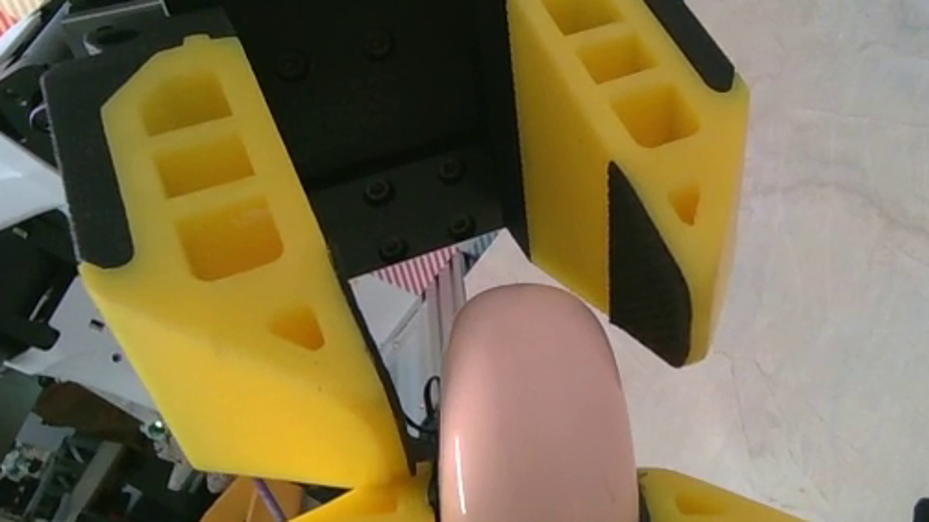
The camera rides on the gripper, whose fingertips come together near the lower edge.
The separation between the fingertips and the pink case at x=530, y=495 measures 27 millimetres.
